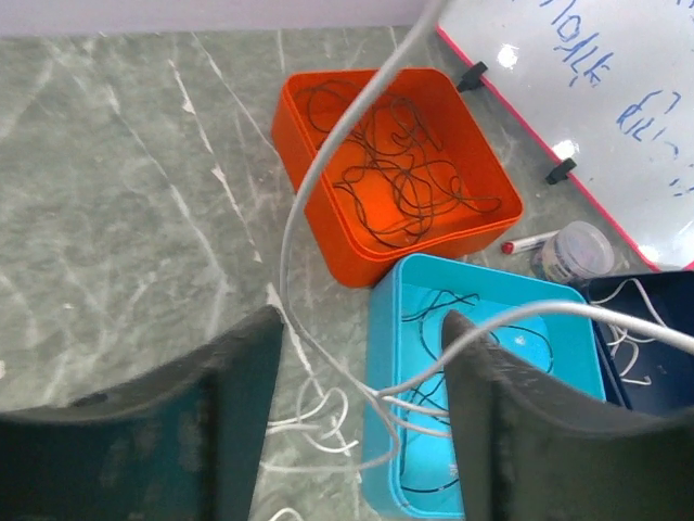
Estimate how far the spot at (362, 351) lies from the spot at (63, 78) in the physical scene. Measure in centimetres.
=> Roughly 33.2 centimetres
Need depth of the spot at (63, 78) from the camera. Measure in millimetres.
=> Roughly 400 millimetres
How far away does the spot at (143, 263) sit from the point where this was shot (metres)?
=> Roughly 0.353 metres
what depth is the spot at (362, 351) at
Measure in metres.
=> Roughly 0.375 metres
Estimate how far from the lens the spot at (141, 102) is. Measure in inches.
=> Roughly 16.3 inches
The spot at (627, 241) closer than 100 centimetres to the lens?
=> Yes
